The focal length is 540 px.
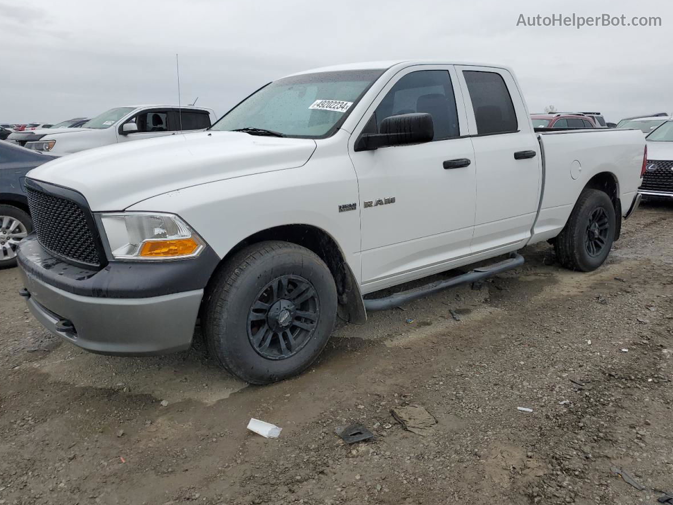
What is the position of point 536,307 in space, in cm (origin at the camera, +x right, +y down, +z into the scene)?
(171, 47, 461)

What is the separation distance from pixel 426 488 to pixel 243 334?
1.24 meters

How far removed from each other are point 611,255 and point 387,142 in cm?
418

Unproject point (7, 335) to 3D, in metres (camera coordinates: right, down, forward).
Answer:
(-2.52, 0.63, 4.13)

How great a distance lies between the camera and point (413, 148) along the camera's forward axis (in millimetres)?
3685

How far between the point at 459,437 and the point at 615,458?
2.39 ft

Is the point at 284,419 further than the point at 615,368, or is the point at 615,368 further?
the point at 615,368

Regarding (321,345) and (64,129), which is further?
(64,129)

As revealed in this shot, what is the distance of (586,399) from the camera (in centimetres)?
312

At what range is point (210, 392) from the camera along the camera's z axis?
127 inches

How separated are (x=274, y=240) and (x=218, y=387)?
3.18ft

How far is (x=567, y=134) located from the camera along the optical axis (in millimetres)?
4967

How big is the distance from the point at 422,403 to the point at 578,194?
304 cm

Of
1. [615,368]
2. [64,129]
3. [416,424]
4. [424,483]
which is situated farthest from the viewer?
[64,129]

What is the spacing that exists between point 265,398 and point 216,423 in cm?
33

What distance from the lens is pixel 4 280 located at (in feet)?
18.2

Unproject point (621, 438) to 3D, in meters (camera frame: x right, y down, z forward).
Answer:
(1.44, 0.94, 2.73)

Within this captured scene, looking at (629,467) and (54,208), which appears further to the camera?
(54,208)

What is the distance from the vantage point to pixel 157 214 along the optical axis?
269 centimetres

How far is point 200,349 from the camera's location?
3815mm

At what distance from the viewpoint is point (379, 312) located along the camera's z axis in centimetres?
453

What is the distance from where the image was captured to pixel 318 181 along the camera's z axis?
3.19 metres

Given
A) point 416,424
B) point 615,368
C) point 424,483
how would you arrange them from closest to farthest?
1. point 424,483
2. point 416,424
3. point 615,368
